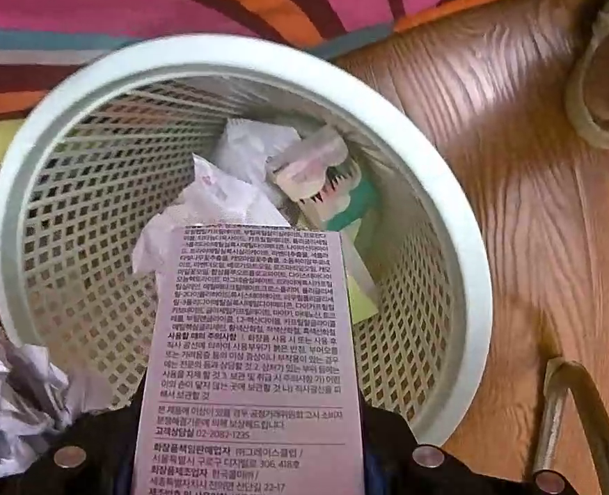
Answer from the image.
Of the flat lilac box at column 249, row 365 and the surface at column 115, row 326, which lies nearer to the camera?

flat lilac box at column 249, row 365

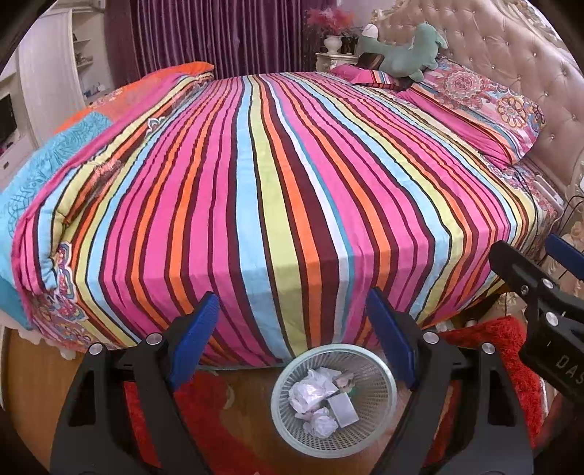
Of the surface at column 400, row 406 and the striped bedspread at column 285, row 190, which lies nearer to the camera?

striped bedspread at column 285, row 190

